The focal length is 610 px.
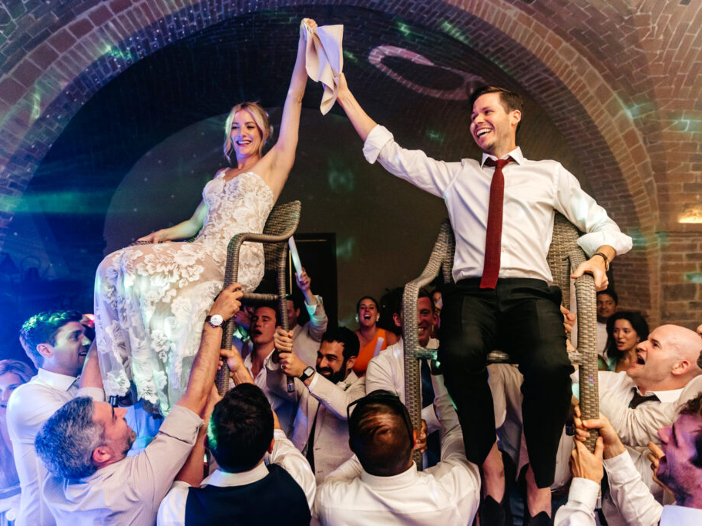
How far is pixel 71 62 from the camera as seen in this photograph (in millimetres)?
4860

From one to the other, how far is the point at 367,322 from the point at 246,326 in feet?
3.01

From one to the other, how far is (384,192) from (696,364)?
6.57 m

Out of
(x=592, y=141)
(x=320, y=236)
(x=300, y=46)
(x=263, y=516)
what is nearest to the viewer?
(x=263, y=516)

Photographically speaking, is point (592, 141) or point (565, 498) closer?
point (565, 498)

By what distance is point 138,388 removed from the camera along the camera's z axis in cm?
252

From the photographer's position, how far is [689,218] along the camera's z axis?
6.29m

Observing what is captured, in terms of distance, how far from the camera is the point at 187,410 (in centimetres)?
225

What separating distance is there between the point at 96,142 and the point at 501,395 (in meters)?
6.85

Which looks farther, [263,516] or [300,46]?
[300,46]

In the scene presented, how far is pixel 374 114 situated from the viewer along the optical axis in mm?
8777

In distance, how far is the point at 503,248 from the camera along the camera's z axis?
2615mm

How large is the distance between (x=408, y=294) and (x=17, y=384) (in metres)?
2.18

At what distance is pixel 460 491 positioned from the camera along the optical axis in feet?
7.29

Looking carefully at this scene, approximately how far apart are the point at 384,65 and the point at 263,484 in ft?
21.2

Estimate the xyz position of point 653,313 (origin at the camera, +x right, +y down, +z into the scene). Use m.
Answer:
(3.14, 0.53, 6.25)

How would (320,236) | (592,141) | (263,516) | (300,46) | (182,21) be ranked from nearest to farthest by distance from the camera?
(263,516) → (300,46) → (182,21) → (592,141) → (320,236)

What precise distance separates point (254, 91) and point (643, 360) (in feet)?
21.9

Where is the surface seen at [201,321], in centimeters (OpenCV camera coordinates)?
(-63, 25, 258)

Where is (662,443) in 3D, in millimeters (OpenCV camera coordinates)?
(1003, 581, 1941)

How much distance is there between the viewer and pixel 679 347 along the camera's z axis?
2849 mm

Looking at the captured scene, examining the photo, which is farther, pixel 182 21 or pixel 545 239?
pixel 182 21

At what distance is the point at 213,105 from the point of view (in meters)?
8.48
